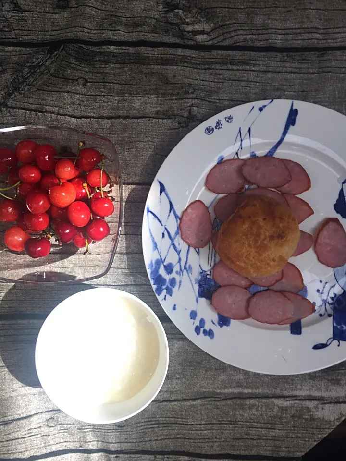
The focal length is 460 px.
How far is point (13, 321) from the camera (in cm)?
44.3
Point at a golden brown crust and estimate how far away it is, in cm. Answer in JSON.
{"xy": [259, 236], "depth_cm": 40.9}
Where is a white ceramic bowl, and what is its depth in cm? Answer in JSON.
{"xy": [101, 356], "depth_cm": 42.3}
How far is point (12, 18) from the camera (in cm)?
43.5
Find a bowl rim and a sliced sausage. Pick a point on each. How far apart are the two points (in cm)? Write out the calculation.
Bowl rim: pixel (156, 327), depth ≈ 40.3 cm
Sliced sausage: pixel (266, 172), depth ≈ 42.3 cm
Offset in the image plane ≈ 17.1 cm
Depth offset = 42.3 - 40.3 = 2.0 cm
Straight-line distance = √(offset in the image plane² + depth offset²) = √(17.1² + 2.0²) = 17.2 cm
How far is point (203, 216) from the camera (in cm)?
42.8
